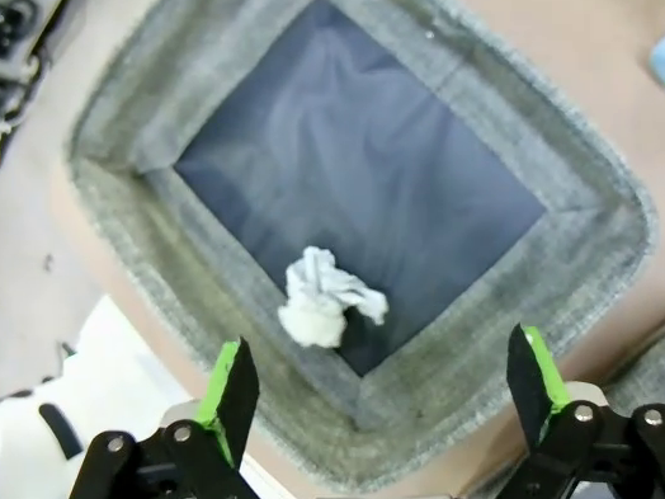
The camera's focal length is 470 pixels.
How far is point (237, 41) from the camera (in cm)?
29.5
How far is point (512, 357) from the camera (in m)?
0.13
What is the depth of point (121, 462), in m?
0.08
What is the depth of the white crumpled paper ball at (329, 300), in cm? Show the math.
Real span: about 5.5 cm
Endpoints: (296, 342), (351, 274)
Apparent span = sqrt((351 - 296)^2 + (342 - 274)^2) = 87 px
Depth = focal length * real span / apparent span = 470 * 5.5 / 87 = 29.7 cm
